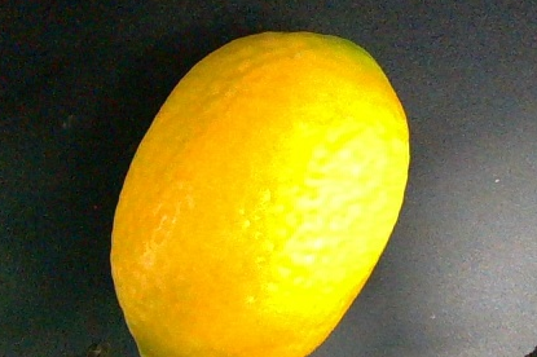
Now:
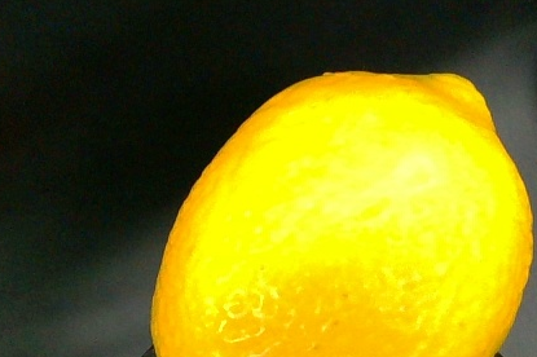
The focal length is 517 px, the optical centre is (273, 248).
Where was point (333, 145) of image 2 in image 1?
moved
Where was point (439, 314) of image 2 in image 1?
moved
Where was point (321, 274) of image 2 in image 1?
moved
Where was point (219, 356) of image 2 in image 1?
moved
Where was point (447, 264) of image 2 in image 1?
moved
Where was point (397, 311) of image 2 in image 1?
moved
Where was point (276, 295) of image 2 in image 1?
moved
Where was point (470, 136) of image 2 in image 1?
moved
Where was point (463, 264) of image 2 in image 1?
moved
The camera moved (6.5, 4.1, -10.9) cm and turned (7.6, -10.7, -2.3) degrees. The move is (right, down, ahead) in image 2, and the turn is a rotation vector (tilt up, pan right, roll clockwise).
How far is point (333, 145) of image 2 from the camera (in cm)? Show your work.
In image 1: it moved, so can't triangulate
Depth by eye ≈ 7.2 cm
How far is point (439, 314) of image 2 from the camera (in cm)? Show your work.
In image 1: it moved, so can't triangulate
Depth by eye ≈ 7.2 cm
